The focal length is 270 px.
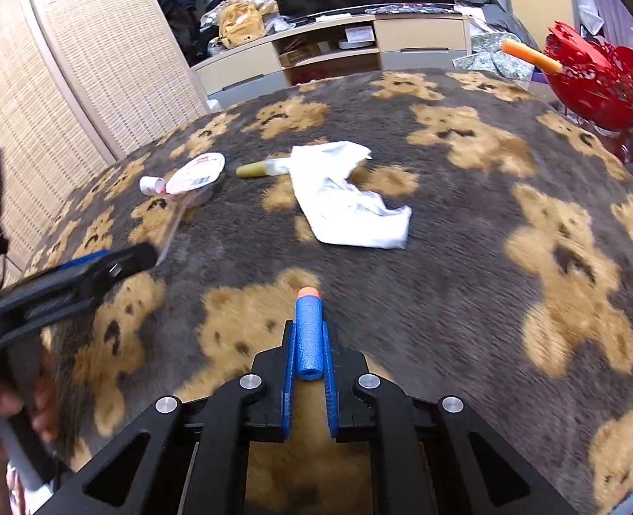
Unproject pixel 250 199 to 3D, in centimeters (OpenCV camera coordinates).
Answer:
(-5.1, -4.5, 20.6)

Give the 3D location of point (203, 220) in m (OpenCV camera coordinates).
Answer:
(-0.092, -0.030, 0.207)

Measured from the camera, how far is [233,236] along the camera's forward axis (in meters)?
0.184

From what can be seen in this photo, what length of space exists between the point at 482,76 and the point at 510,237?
0.340 metres

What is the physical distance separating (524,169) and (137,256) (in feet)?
0.915

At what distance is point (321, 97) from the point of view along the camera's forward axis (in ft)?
1.046

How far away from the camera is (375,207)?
151 mm

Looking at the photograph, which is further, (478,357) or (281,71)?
(281,71)

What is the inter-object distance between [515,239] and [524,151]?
0.108 m

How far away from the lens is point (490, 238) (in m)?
0.130

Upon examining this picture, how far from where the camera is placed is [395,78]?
1.045ft

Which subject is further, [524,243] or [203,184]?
[203,184]

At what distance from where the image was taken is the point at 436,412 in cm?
6.1

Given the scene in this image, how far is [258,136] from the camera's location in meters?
0.283

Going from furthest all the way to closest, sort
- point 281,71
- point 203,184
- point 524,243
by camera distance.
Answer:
1. point 281,71
2. point 203,184
3. point 524,243

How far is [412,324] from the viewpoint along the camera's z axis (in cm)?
11.6

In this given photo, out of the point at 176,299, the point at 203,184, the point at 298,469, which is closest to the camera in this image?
the point at 298,469

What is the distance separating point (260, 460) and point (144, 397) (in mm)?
83

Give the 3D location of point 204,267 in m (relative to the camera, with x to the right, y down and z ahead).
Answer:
(-0.075, 0.007, 0.173)

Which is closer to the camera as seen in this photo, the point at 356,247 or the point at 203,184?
the point at 356,247

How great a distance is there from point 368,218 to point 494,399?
4.39 inches

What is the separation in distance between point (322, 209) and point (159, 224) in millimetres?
165

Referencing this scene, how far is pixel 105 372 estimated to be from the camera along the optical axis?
0.138 metres
